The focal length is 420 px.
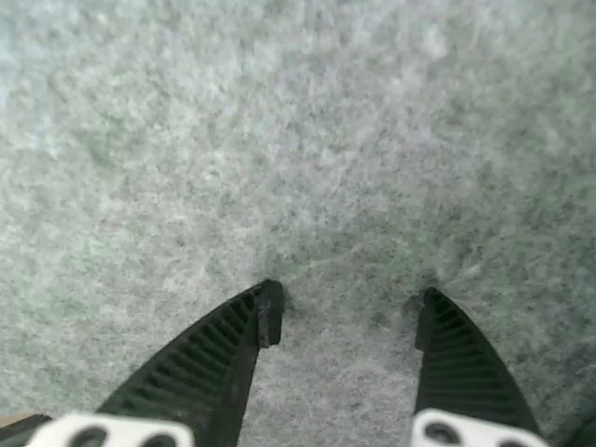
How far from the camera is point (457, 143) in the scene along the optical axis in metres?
0.116

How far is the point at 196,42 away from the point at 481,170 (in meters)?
0.085

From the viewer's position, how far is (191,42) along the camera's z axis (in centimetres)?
11.0

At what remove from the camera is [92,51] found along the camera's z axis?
0.372 ft

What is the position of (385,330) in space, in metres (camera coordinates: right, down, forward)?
(0.028, 0.037, 0.146)

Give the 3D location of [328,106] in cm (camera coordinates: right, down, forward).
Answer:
(0.6, -3.2, 11.4)

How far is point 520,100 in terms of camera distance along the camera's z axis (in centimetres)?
11.0

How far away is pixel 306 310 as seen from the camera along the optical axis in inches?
5.72

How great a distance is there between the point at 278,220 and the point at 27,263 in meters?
0.088

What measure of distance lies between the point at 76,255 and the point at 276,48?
94 mm

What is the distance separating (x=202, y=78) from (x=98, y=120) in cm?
3.4

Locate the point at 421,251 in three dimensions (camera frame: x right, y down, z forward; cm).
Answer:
(3.6, 0.9, 13.2)

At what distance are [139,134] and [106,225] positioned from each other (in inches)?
1.32

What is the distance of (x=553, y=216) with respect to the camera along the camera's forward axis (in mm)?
124

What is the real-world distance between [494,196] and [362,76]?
0.169ft

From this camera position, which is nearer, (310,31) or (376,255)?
(310,31)

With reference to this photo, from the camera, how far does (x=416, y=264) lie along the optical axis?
0.440 feet

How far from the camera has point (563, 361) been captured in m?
0.146

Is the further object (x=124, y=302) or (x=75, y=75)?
(x=124, y=302)

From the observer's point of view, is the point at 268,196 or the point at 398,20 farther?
the point at 268,196

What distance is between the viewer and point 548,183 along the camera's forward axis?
0.120 m
